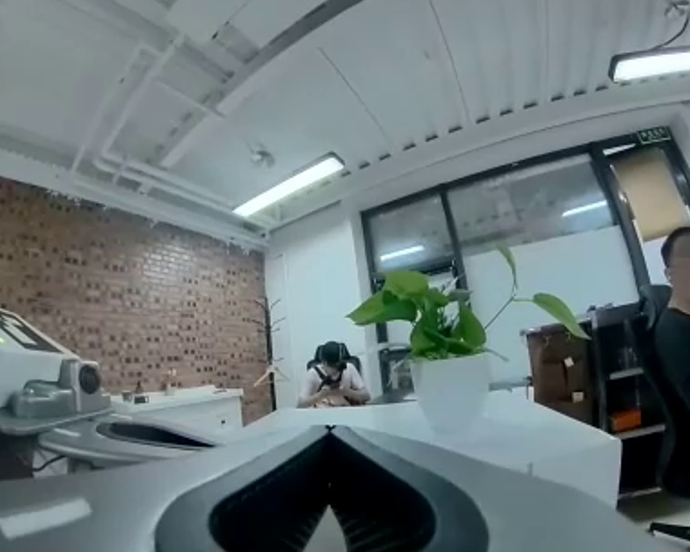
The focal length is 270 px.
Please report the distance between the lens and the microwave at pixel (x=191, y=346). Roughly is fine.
I can't answer that: there isn't a microwave in the photo.
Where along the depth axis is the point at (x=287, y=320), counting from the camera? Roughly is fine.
3.2 m.
